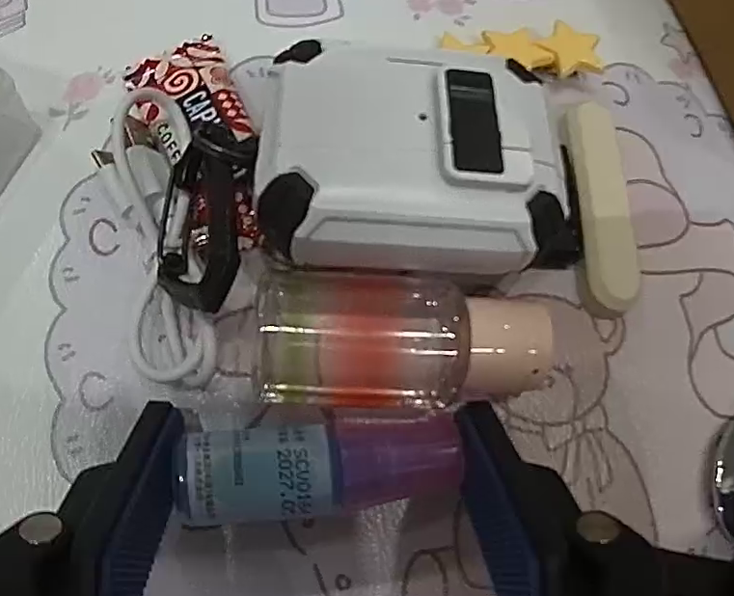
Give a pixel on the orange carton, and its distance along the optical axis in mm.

I don't see any orange carton in this image.

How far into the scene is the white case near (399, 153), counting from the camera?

Estimated at 109 millimetres.

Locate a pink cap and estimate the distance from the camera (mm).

(512, 345), 114 millimetres

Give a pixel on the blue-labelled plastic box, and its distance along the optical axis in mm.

I can't tell, because I don't see any blue-labelled plastic box.

